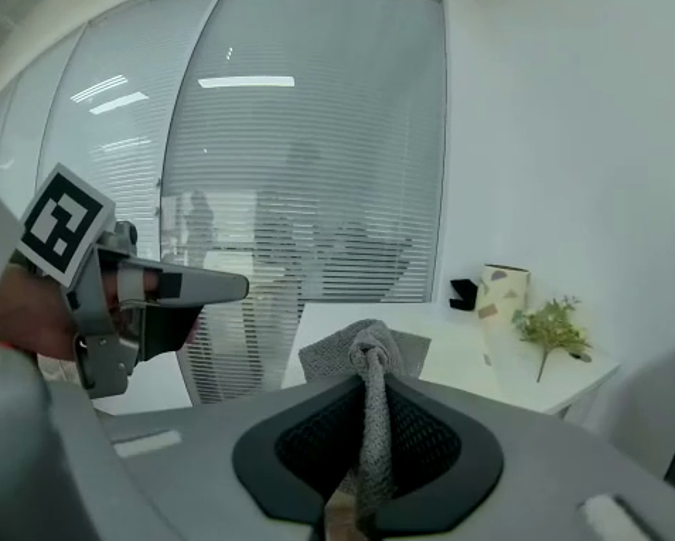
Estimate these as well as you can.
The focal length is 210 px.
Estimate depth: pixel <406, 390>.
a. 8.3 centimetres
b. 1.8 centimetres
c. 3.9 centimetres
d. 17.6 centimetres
a
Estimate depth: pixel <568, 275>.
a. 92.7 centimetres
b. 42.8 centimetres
b
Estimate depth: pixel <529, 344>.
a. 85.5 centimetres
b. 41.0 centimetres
b
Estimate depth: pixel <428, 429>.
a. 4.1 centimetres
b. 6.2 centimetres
b
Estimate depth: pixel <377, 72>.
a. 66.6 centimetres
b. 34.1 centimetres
a
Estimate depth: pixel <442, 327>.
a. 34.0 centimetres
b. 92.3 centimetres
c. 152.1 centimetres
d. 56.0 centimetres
d
